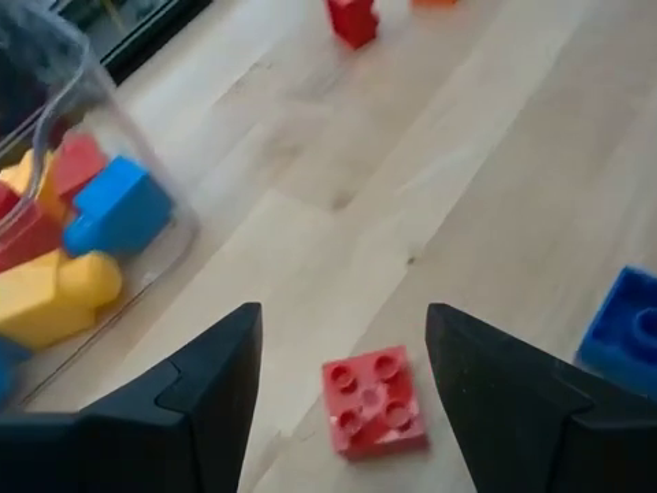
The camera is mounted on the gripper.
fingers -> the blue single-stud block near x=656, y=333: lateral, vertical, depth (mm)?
right by 105mm / down by 18mm / forward by 28mm
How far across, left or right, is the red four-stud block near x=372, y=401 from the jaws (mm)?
right by 15mm
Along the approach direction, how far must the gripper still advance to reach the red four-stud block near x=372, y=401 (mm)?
approx. 32mm
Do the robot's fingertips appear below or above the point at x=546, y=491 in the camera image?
above
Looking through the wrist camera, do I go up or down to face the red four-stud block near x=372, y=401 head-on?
down
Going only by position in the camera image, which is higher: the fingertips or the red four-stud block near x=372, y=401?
the fingertips
